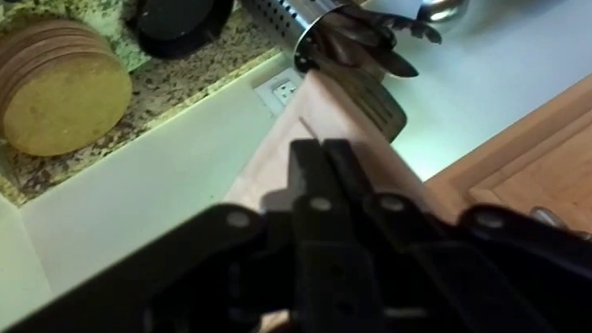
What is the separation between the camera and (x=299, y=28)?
775 millimetres

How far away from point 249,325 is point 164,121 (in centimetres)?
77.0

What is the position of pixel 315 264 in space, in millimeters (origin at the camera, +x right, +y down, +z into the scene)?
(3, 16, 101)

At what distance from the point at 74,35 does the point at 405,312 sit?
0.70 meters

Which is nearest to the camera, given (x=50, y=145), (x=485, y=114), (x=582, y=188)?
(x=582, y=188)

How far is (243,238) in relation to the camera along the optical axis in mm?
117

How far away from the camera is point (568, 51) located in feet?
2.95

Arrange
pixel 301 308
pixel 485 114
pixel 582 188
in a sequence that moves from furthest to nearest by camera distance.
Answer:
pixel 485 114
pixel 582 188
pixel 301 308

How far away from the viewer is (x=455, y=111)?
0.86 metres

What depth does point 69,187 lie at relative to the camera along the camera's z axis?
827 mm

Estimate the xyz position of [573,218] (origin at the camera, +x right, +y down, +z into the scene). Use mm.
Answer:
(182, 34, 424)

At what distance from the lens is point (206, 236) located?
0.11 m

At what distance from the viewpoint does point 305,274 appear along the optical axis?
0.324 ft

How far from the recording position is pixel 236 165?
0.83 meters

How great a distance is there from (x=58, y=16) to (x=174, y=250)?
2.296 feet

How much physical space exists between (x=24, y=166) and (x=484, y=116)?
65.1 centimetres

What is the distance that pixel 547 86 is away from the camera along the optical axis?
0.88 metres

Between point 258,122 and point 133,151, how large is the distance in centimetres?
18.8

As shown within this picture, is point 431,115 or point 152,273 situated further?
point 431,115

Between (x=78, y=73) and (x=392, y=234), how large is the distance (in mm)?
670

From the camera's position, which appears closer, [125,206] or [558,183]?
[558,183]

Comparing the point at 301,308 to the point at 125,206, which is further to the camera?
the point at 125,206

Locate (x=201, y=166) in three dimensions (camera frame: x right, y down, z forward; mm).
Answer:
(-135, 0, 831)
